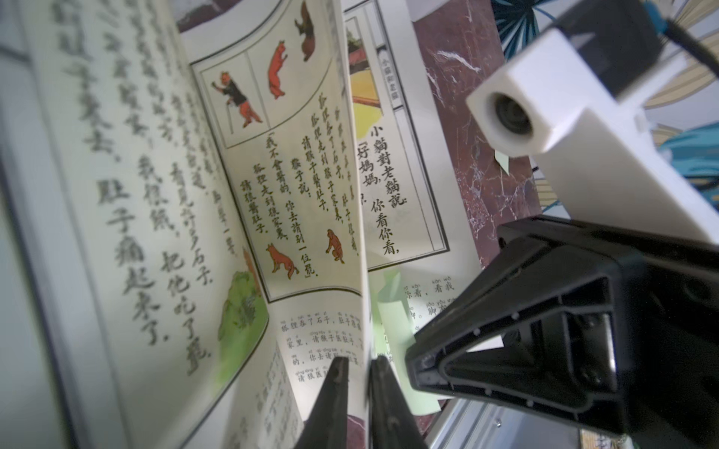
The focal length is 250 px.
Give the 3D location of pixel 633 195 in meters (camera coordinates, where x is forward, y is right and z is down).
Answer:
(0.091, 0.100, -0.009)

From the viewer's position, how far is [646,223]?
3.70 inches

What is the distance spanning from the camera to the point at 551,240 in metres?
0.109

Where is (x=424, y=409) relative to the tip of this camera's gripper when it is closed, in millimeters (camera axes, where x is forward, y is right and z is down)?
(20, 30, 30)

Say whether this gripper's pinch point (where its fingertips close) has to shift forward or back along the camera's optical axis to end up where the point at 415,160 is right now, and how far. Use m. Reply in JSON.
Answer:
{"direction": "forward", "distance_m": 0.065}

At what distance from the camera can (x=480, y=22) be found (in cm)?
46.1

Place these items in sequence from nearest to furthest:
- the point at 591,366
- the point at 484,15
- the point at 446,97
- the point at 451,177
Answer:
the point at 591,366, the point at 451,177, the point at 446,97, the point at 484,15

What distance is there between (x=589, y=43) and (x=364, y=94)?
0.359 feet

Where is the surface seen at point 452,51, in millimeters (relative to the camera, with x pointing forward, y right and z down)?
(388, 146, -250)

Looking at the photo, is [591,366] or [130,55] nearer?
[130,55]

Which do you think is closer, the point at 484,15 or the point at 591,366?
the point at 591,366

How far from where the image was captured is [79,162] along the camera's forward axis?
57 mm

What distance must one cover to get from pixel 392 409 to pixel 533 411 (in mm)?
70

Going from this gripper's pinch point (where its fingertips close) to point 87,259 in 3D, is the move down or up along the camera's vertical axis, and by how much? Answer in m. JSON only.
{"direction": "up", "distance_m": 0.043}

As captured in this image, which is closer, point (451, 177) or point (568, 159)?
point (568, 159)

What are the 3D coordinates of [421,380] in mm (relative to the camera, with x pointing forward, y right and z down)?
(105, 26, 61)

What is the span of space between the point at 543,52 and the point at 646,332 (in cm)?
9.4

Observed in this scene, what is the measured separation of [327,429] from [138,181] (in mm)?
78

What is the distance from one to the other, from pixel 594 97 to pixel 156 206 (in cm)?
13.7

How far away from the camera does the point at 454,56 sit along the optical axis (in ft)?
1.275

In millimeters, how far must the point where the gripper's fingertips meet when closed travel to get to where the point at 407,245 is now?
85

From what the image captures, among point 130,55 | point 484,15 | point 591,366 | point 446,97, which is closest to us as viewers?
point 130,55

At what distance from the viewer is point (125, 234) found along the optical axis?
2.49 inches

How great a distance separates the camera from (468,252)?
0.156m

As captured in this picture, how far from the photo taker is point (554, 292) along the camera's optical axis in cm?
8.7

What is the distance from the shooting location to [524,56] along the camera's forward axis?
81mm

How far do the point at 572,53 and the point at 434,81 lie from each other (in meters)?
0.303
